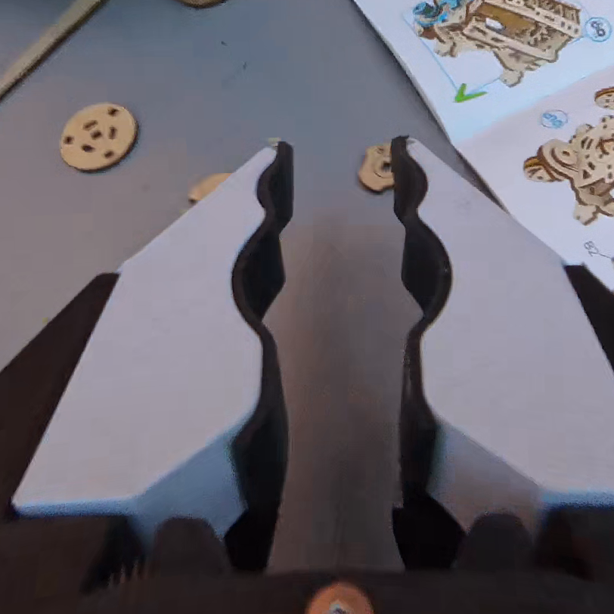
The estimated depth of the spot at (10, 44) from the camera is 226 millimeters.
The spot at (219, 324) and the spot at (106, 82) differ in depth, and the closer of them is the spot at (219, 324).
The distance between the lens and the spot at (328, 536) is 156 millimeters.
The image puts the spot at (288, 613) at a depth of 57 millimeters.
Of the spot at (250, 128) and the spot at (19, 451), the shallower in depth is the spot at (19, 451).
